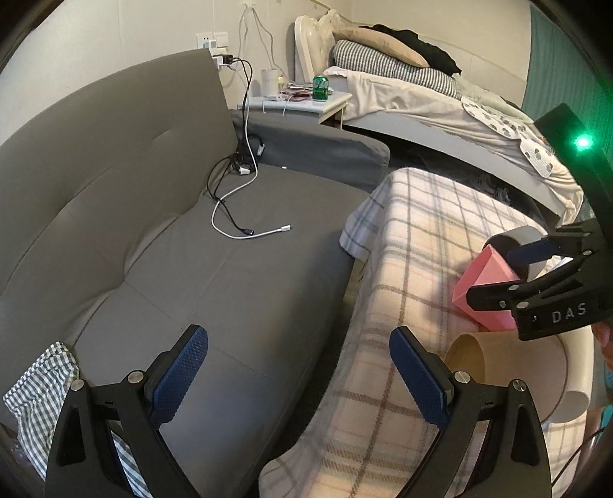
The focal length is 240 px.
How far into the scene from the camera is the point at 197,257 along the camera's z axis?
1.616ft

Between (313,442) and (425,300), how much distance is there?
162 millimetres

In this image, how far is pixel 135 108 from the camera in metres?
0.361

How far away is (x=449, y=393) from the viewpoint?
58 millimetres

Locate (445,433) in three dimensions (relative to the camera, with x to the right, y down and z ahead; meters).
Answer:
(0.041, 0.047, 0.042)

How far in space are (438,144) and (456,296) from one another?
1.297m

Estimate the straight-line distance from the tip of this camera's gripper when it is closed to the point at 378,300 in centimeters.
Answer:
10.2

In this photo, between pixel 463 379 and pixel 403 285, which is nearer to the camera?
pixel 463 379

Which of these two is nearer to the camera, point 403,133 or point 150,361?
point 150,361

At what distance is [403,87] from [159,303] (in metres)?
1.463

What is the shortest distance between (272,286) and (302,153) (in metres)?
0.460

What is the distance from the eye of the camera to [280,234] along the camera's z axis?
0.535 metres

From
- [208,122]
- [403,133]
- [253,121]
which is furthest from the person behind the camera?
[403,133]

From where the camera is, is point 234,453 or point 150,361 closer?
point 234,453

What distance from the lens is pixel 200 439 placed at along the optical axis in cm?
27.0

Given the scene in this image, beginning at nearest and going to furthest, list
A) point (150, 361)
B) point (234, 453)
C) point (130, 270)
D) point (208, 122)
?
point (234, 453), point (150, 361), point (130, 270), point (208, 122)

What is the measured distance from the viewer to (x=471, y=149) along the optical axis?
958 mm

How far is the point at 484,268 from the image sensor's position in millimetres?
152

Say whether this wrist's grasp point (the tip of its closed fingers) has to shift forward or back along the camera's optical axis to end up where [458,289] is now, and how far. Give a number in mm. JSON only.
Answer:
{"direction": "forward", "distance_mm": 53}

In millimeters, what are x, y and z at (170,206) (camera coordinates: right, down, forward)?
(-338, -147, 550)

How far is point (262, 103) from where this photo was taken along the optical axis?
2.701 ft

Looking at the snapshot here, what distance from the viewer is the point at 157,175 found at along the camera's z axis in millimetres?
486

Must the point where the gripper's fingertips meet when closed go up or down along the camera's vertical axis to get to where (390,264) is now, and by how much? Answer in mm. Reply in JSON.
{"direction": "up", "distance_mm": 32}

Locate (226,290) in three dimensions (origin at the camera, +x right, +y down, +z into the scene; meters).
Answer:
(-0.139, 0.055, 0.441)

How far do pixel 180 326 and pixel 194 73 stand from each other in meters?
0.666

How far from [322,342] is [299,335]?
4.3 centimetres

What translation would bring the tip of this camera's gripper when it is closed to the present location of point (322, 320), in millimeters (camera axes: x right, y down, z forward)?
(44, 70, 281)
